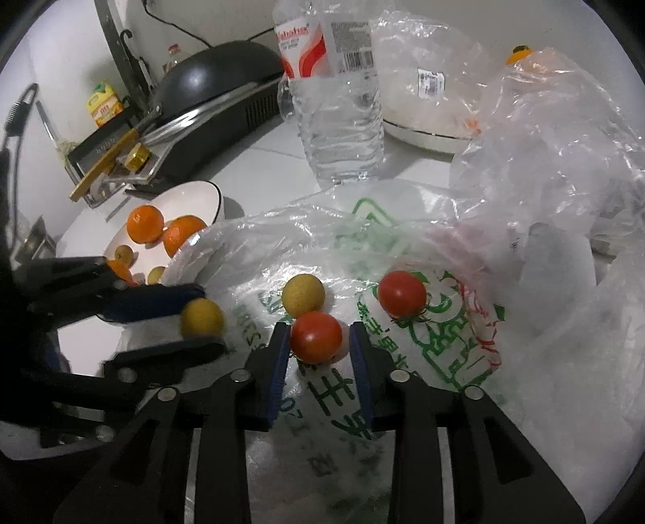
How far would I have to move to get from the tomato near (316, 337) to the pan near (217, 76) in a straight line?
(A) 4.527 m (B) 0.947 m (C) 2.071 m (D) 0.433 m
-> (D) 0.433 m
How far is the spot at pixel (420, 69) from the spot at pixel (503, 134)?
(A) 0.407 m (B) 0.633 m (C) 0.168 m (D) 0.262 m
-> (C) 0.168 m
how far away is the spot at pixel (505, 109) from the spot at pixel (447, 223)
(A) 0.027 m (B) 0.044 m (C) 0.113 m (D) 0.070 m
-> (D) 0.070 m
The tomato near (316, 337) or the pan near (217, 76), farther from camera?
(A) the tomato (B) the pan
-> (B) the pan
I'd like the distance from the camera to the spot at pixel (447, 223).
(A) 0.672 m (B) 0.359 m (C) 0.102 m (D) 0.191 m
-> (C) 0.102 m
Depth to the spot at pixel (420, 69), please.
(A) 0.095 m (B) 0.180 m
-> (B) 0.180 m
What's the z-distance of the spot at pixel (182, 376) from the camera?
(A) 0.167 m (B) 0.089 m
-> (B) 0.089 m
Is the spot at pixel (505, 109) or is the spot at pixel (247, 311) the farther one from the camera?
(A) the spot at pixel (505, 109) (B) the spot at pixel (247, 311)
-> (B) the spot at pixel (247, 311)
